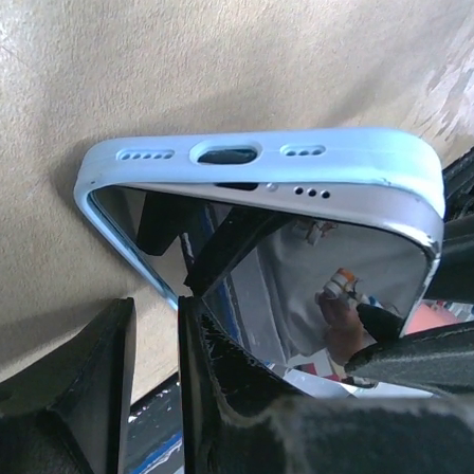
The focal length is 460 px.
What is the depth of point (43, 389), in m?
0.076
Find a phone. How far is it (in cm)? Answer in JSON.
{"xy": [335, 198], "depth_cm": 9.1}
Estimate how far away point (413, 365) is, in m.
0.122
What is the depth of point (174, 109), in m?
0.116
